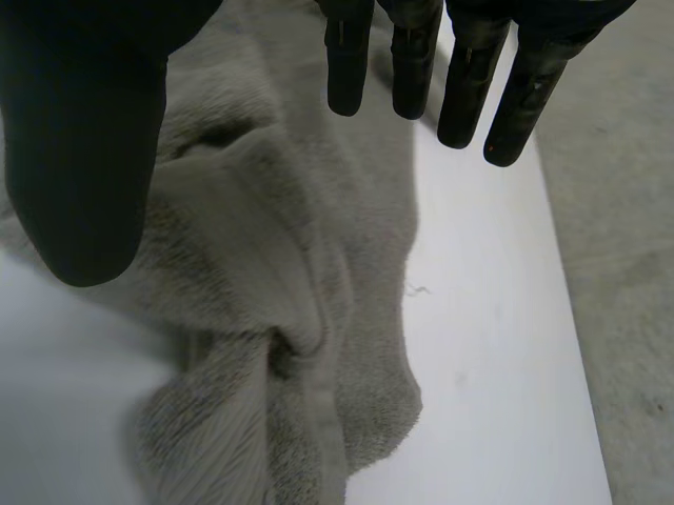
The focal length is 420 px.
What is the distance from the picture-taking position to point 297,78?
313 millimetres

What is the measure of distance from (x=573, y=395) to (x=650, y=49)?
1.792ft

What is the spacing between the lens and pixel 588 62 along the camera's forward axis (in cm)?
71.5

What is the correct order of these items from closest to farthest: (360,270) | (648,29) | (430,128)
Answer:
1. (360,270)
2. (430,128)
3. (648,29)

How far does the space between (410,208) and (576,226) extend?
43.1 centimetres

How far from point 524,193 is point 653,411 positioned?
0.336 m

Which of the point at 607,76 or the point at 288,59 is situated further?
the point at 607,76

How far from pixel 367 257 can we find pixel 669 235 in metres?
0.504

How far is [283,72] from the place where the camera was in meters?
0.308

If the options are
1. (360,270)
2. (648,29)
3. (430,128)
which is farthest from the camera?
(648,29)

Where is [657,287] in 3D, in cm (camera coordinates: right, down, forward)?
(44.0, 5.3, 55.8)

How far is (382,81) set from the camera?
0.396 m

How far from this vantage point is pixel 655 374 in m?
0.535

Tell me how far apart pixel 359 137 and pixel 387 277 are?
118mm

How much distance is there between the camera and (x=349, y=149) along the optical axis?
1.071 feet

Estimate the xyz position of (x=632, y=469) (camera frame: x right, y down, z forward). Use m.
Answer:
(0.384, 0.284, 0.528)

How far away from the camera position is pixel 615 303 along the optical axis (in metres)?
0.589

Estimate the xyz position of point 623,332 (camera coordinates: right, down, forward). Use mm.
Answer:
(405, 117, 572)

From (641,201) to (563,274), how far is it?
14.8cm

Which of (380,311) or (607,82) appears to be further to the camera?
(607,82)

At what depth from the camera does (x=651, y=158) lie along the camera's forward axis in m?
0.604

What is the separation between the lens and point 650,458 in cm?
51.8
